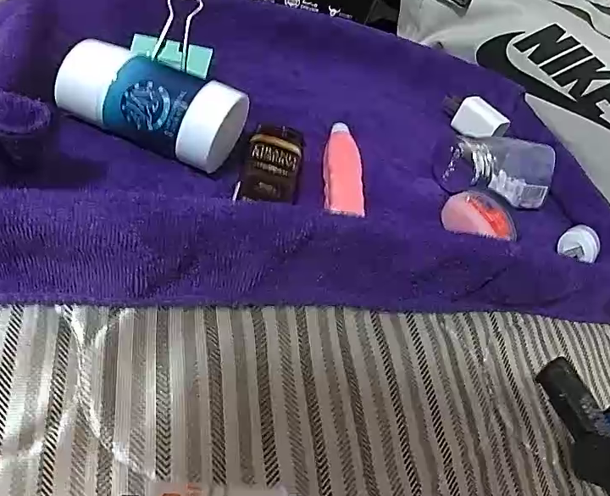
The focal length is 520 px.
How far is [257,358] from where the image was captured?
162 mm

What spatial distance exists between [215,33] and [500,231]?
0.640 ft

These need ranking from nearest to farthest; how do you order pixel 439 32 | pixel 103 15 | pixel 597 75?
1. pixel 103 15
2. pixel 597 75
3. pixel 439 32

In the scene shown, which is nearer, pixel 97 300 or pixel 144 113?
pixel 97 300

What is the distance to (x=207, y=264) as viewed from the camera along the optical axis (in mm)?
155

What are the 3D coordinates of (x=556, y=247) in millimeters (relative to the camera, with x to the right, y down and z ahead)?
(150, -8, 286)

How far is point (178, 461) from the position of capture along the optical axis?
0.422 feet

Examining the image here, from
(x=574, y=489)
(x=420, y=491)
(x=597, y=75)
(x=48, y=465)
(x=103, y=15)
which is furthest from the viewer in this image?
(x=597, y=75)

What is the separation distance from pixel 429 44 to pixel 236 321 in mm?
340

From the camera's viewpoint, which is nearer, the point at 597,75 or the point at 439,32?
the point at 597,75

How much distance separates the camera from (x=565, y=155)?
323mm

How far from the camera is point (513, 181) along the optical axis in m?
0.273

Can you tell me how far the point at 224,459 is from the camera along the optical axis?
0.134 m

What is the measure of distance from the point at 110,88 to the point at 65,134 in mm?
31

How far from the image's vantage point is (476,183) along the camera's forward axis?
25.8 centimetres

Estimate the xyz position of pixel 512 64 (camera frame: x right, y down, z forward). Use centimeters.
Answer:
(16.6, -15.2, 37.4)

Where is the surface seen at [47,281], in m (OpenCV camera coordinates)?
(-0.075, 0.008, 0.141)

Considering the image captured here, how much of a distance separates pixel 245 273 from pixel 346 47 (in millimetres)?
226

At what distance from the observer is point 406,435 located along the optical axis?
162mm

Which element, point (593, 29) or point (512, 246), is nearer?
point (512, 246)

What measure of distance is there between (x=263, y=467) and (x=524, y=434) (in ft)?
0.363

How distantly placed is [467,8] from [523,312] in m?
0.274

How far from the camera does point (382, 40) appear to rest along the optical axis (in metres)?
0.337
